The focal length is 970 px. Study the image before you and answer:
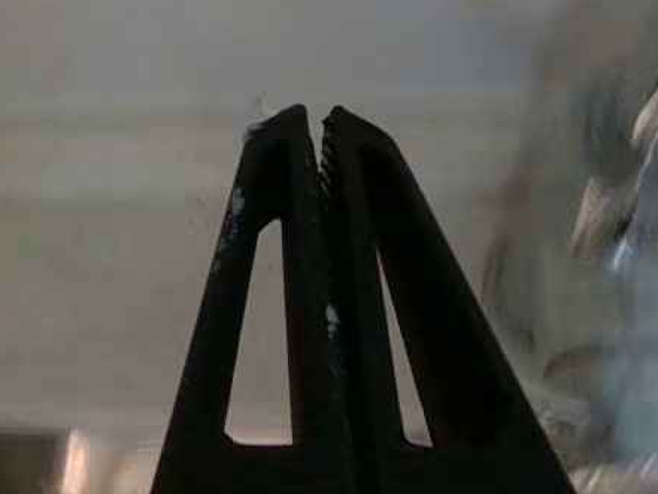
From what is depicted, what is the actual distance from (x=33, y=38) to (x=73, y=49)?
14 millimetres

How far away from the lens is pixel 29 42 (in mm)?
316

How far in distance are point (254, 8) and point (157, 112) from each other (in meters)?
0.069

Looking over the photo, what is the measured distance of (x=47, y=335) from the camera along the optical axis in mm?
372

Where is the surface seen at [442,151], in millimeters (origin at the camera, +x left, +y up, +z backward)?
(-43, 37, -380)

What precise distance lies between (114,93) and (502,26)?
137 mm

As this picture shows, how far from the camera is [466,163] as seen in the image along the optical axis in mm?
385

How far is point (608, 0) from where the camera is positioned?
306 mm

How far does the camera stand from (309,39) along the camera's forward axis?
1.054 ft

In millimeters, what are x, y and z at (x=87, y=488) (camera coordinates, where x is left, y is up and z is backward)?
(106, -104, -416)

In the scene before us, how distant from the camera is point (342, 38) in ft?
1.052

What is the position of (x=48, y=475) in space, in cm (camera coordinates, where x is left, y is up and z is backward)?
(11.9, -9.6, -40.4)

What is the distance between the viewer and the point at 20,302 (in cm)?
37.8

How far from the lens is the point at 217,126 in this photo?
14.34 inches

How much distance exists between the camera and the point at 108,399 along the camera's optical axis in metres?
0.362
